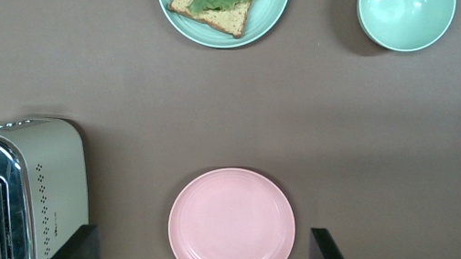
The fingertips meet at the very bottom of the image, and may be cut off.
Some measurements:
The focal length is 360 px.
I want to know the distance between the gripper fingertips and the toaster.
321 mm
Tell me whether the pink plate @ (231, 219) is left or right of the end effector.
right
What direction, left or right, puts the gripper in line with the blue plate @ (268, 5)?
right
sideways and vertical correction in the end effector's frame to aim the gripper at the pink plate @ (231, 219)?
right 16 mm, then down 144 mm
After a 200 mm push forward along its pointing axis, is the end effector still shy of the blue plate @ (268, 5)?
yes
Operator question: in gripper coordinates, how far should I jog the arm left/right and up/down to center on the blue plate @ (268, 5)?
right 71 mm, then up 190 mm
